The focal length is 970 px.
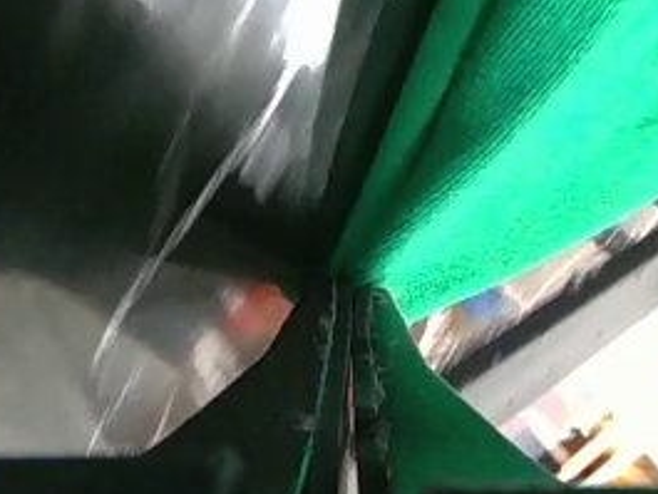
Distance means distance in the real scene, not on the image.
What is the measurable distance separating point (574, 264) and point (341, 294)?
17.9 cm

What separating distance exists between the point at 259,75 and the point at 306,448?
3.6 centimetres

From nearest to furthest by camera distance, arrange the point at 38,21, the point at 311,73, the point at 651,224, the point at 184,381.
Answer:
the point at 38,21 → the point at 311,73 → the point at 184,381 → the point at 651,224

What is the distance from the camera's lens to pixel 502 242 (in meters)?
0.162

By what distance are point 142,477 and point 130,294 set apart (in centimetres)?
7.9

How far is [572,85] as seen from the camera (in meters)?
0.127

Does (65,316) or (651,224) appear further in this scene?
(651,224)

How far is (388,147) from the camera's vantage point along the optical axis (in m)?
0.124

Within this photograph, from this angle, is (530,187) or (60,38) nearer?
(60,38)

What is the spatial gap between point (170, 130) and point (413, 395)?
0.036m

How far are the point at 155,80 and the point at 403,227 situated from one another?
0.057 m

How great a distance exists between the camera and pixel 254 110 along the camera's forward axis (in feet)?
0.326

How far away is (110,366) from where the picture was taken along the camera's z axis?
128 mm

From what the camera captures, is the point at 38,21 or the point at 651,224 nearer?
the point at 38,21

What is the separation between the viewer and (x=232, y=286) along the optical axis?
133 millimetres

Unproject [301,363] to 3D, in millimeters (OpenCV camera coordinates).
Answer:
(-3, 13, 108)

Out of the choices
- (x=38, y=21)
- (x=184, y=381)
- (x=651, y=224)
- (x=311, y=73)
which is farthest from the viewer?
(x=651, y=224)

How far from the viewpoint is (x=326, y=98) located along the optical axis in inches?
4.22

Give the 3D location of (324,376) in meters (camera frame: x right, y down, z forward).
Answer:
(0.000, 0.014, 0.105)

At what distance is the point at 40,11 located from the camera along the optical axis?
0.228 ft

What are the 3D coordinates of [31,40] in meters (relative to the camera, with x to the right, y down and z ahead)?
(-0.022, -0.015, 0.072)

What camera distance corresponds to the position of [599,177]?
0.166 metres

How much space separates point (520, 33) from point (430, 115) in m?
0.016
